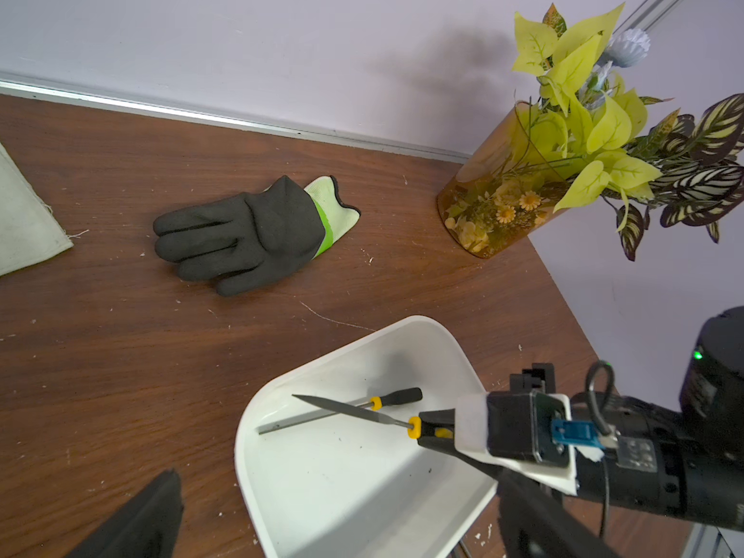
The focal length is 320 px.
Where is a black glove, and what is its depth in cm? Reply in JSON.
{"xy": [246, 237], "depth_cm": 33.1}
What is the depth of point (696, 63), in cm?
50.1
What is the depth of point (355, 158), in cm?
51.0
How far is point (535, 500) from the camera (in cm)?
7.7
